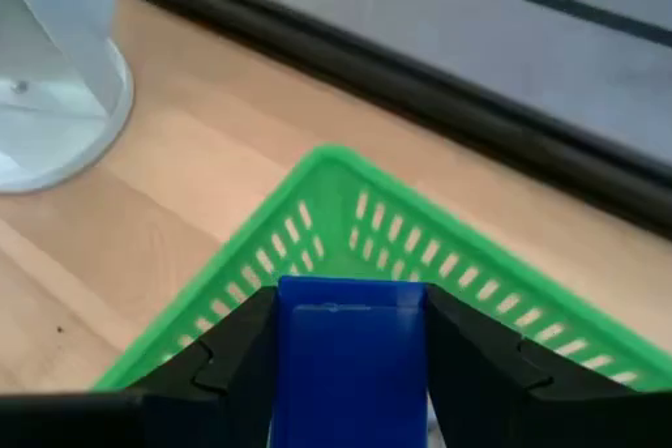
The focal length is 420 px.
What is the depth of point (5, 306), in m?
0.184
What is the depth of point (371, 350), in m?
0.090
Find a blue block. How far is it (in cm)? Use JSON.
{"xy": [351, 352], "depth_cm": 9.0}
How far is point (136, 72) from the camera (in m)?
0.230
